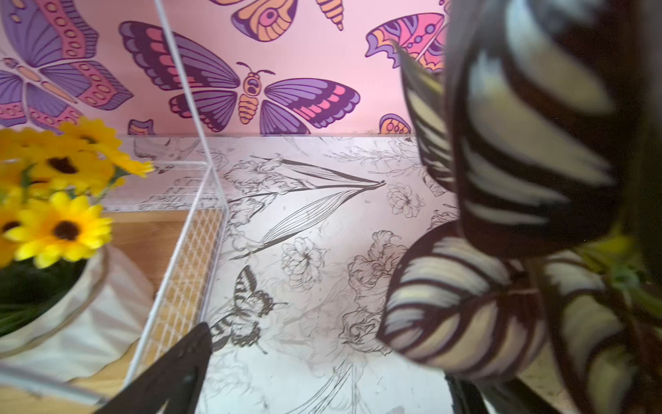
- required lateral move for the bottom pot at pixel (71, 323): left
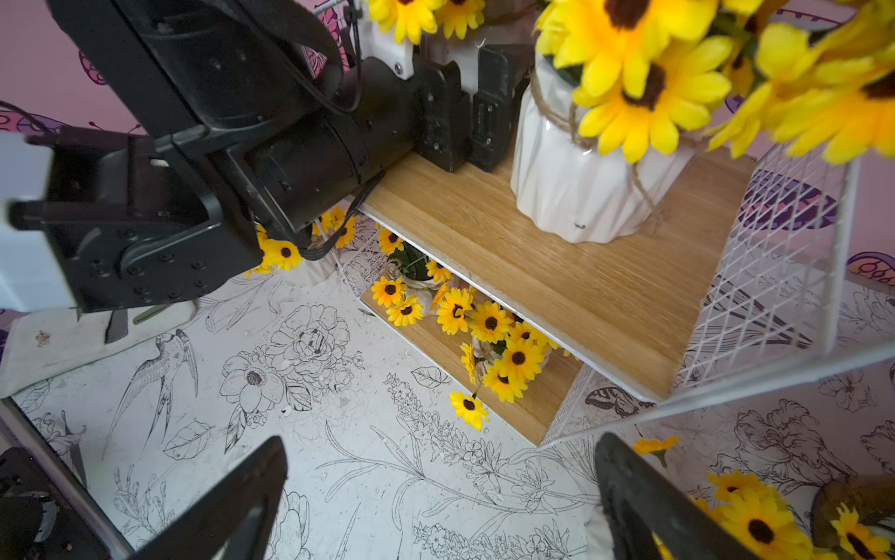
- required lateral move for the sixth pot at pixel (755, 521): right
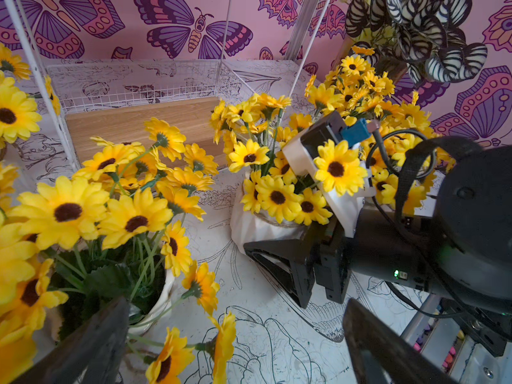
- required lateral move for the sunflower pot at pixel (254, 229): right
